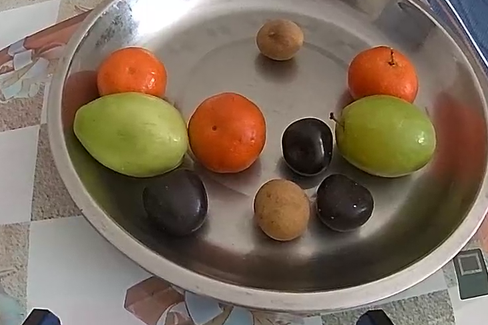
Prompt: Held up at the same distance, which would hide a smaller area of the wall behind it, the metal dish at 468,206 or the firm orange at 225,133? Return JSON.
Response: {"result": "the firm orange"}

Prompt: Poking the metal dish at 468,206 so it moves away from the image's vertical centre line: left or right side? Return JSON.
Response: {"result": "left"}

